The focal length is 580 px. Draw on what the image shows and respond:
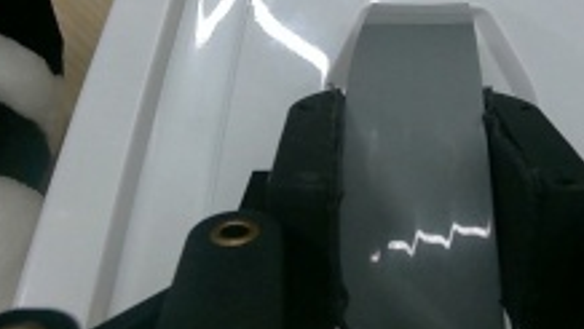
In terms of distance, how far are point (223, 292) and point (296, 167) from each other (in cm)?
2.3

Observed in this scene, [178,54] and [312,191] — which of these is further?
[178,54]

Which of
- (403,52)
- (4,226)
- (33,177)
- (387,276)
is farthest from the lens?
(33,177)

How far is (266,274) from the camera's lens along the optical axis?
6.7cm

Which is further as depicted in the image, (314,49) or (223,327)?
(314,49)

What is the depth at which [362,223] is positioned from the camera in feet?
0.29

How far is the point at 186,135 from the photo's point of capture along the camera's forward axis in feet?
0.53

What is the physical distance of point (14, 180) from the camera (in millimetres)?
220

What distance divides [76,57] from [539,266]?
0.29 metres

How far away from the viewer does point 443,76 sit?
0.11m

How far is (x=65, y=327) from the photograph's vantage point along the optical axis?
0.223 ft

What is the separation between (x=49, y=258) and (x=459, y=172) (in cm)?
8.5

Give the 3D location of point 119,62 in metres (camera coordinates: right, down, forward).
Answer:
(-0.046, -0.028, 0.163)

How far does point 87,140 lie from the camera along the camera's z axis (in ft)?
0.48

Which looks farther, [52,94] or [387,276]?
[52,94]

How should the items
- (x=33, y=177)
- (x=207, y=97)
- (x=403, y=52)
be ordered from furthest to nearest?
(x=33, y=177) → (x=207, y=97) → (x=403, y=52)

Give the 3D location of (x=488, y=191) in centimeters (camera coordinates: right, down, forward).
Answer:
(3.1, 0.4, 8.8)

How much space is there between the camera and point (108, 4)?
0.33 metres

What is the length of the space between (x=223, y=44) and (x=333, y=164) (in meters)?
0.10

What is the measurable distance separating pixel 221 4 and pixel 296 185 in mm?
116

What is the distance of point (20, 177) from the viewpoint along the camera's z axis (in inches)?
8.89

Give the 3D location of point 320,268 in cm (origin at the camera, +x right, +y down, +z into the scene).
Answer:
(0.4, 1.4, 8.0)

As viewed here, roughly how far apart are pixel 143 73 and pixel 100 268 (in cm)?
5.7
